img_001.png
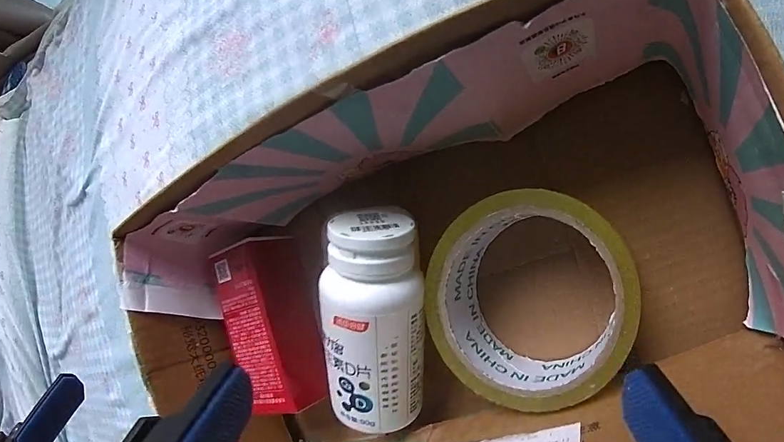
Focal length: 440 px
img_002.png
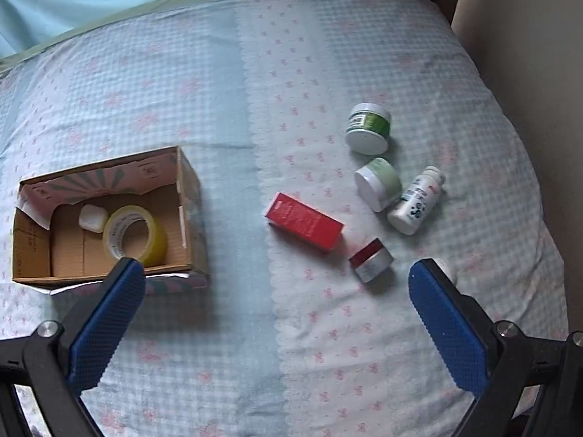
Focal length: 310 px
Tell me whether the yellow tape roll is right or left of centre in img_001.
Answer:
right
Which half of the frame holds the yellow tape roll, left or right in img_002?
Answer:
left
